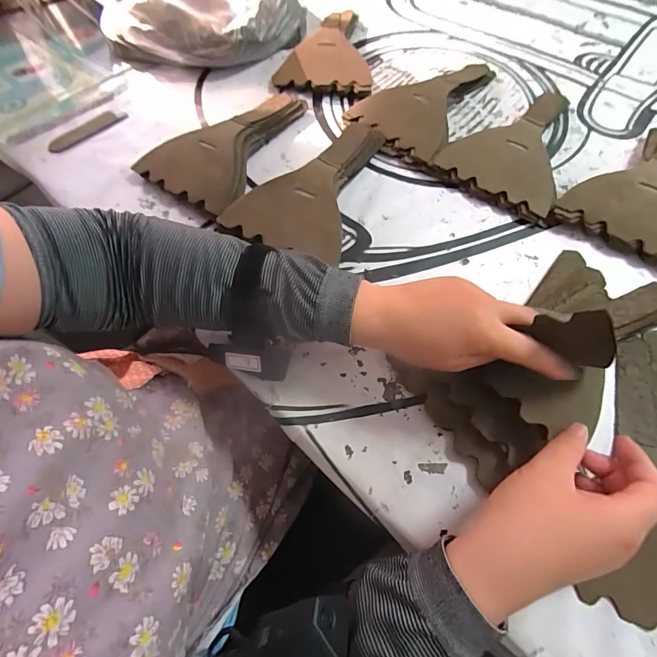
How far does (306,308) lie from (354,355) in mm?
98

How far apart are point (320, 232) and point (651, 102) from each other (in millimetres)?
602

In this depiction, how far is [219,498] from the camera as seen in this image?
1.223 feet

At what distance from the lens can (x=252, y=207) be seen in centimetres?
43.1

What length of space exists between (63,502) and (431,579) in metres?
0.222

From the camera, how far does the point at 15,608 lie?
0.180m

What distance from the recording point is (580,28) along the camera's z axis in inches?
28.43

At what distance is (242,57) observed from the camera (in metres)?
0.608

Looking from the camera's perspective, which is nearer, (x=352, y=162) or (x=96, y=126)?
(x=352, y=162)

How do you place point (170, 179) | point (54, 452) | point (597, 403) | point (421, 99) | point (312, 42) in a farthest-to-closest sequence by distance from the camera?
point (312, 42), point (421, 99), point (170, 179), point (597, 403), point (54, 452)

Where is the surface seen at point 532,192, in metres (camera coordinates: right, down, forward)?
(0.251, -0.169, 0.464)

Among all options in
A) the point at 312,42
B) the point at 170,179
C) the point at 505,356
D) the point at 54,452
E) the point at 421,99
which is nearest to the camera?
the point at 54,452

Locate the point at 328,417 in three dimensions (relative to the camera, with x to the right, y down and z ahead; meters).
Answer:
(-0.001, 0.081, 0.350)

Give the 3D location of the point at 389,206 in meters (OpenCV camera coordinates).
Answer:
(0.077, -0.157, 0.478)

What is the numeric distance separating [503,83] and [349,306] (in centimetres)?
56.6

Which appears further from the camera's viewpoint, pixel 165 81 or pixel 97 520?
pixel 165 81

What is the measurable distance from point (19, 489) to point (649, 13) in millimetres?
1234

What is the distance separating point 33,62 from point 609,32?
1082mm

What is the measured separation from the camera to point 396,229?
1.508ft

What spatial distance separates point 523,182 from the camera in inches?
18.40

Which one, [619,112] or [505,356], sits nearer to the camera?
[505,356]

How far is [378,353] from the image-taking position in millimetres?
381

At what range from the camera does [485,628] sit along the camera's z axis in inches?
8.61
